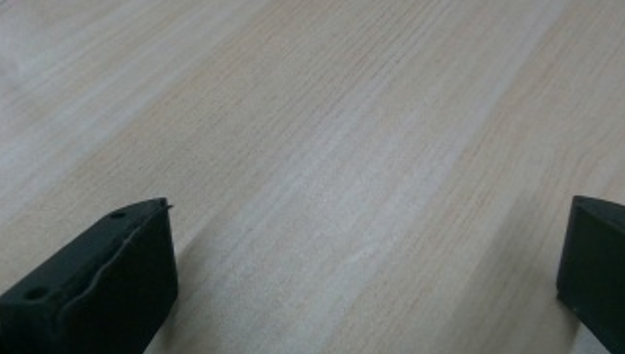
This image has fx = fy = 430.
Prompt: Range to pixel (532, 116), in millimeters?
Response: 125 millimeters

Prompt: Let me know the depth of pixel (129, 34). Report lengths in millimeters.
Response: 146 millimeters

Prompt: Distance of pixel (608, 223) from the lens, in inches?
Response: 2.9 inches

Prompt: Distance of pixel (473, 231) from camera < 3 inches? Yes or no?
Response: no

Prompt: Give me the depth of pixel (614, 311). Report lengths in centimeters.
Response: 7.2 centimeters

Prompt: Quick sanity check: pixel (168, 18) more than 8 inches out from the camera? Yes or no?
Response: no

